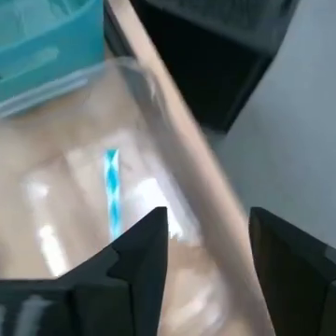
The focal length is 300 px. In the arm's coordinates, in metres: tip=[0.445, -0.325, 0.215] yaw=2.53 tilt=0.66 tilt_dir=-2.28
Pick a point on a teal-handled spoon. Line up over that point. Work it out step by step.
Teal-handled spoon: at (113, 191)
Going straight down, the gripper lands at: (177, 246)
Offset right in the image ≈ -0.065 m
Offset up in the image ≈ 0.053 m
Image right, in the arm's axes = (cos(yaw), sin(yaw)) = (cos(2.53), sin(2.53)) = (-0.819, 0.574)
Image up, in the arm's axes = (-sin(yaw), cos(yaw)) = (-0.574, -0.819)
Move = offset right * image right + offset up * image up = -0.065 * (-0.819, 0.574) + 0.053 * (-0.574, -0.819) = (0.023, -0.081) m
Goal = tip + move = (0.445, -0.325) + (0.023, -0.081) = (0.468, -0.406) m
Distance to move = sqrt(0.023^2 + (-0.081)^2) = 0.084 m
Lined up to begin with (within 0.02 m)? 0.084 >= 0.02, so no
